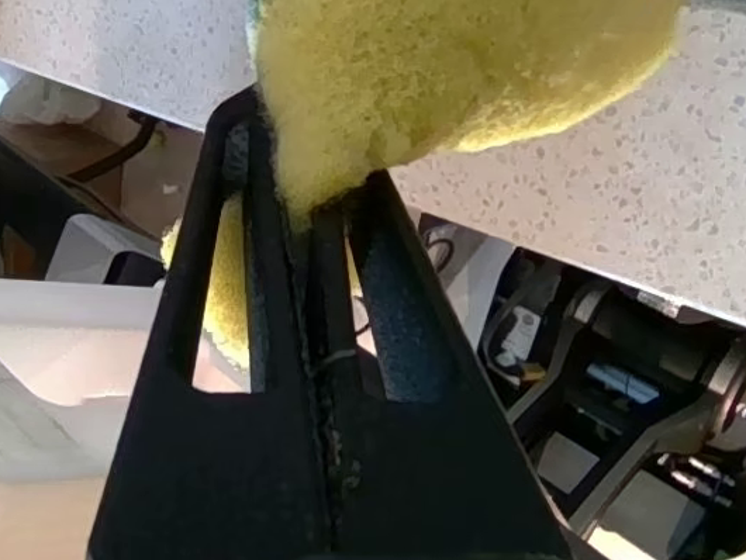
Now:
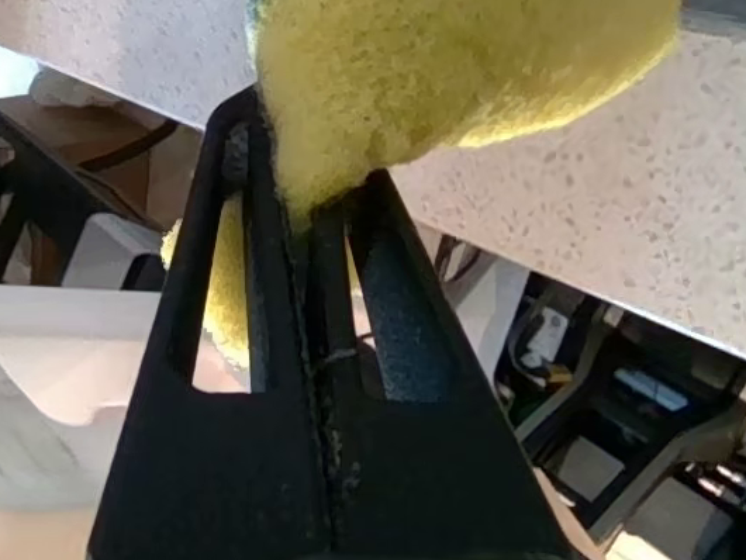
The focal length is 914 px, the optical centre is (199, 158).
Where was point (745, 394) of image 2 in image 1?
[713, 384]
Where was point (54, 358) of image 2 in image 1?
[43, 345]
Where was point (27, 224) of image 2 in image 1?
[5, 229]
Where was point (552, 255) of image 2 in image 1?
[526, 226]
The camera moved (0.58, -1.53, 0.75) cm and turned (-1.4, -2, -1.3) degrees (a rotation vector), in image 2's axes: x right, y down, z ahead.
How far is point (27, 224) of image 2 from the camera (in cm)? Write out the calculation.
Same point in image 1: (5, 229)
Lens distortion: small
Corrected for the turn = (5, 229) rotated by (1.4, 2, 1.3) degrees = (37, 202)
Parallax in y = 202 − 224 = -22 px
Pixels from centre = 202 − 158 = 44 px
Depth = (focal length × move down − pixels from centre × move ahead) / parallax = (914 × (-1.53) − 44 × 0.75) / (-22) = (-1398.42 − 33) / (-22) = -1431.42 / (-22) = 65.1 cm
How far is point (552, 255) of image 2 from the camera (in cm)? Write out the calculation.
Same point in image 1: (526, 226)
Lens distortion: small
Corrected for the turn = (526, 226) rotated by (1.4, 2, 1.3) degrees = (560, 212)
Parallax in y = 212 − 255 = -43 px
Pixels from centre = 212 − 158 = 54 px
Depth = (focal length × move down − pixels from centre × move ahead) / parallax = (914 × (-1.53) − 54 × 0.75) / (-43) = (-1398.42 − 40.5) / (-43) = -1438.92 / (-43) = 33.5 cm
